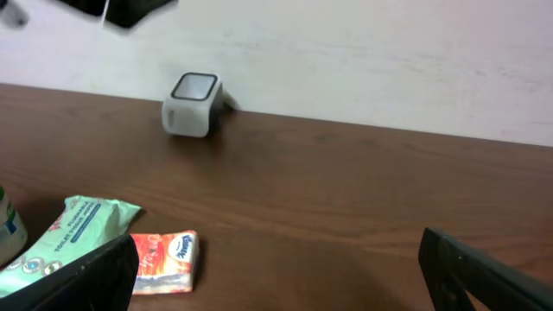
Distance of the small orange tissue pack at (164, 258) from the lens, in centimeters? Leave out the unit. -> 24.6
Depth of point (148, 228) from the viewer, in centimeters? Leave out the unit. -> 31.8
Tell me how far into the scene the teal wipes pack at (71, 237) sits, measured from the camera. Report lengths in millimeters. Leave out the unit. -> 265
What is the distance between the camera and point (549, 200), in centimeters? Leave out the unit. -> 39.4
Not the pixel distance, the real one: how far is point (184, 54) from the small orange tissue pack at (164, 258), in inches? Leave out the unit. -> 18.2
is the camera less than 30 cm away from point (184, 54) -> Nope.
